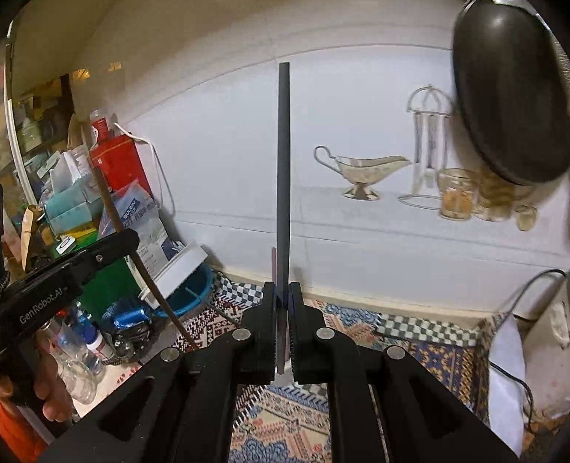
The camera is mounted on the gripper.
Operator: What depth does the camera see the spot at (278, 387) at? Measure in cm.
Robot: 33.1 cm
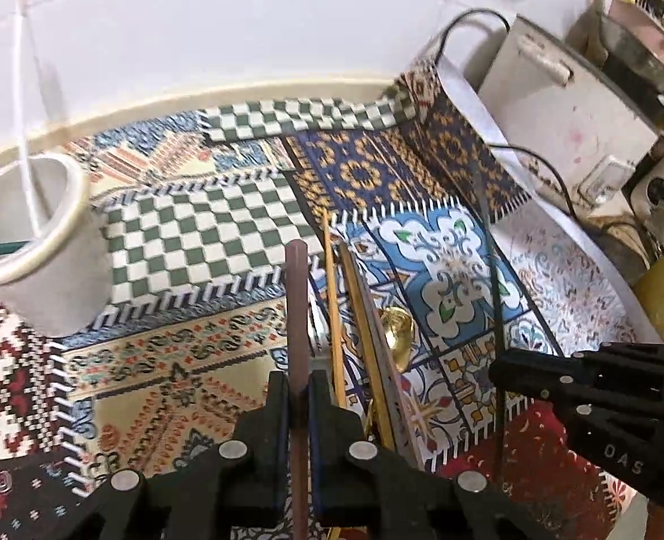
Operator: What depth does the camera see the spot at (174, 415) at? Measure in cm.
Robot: 18.3 cm
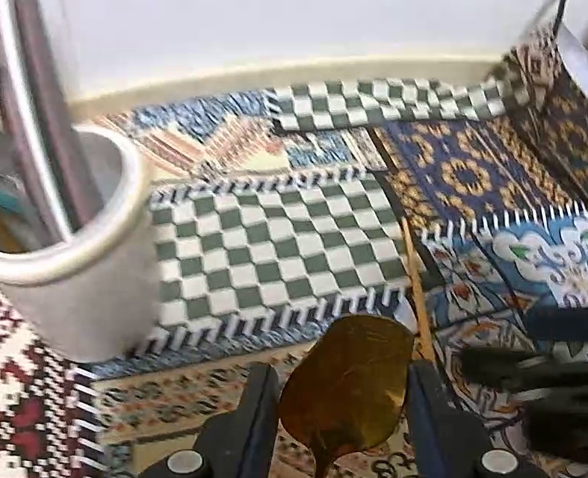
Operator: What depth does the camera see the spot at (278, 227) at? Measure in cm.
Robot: 29.8 cm
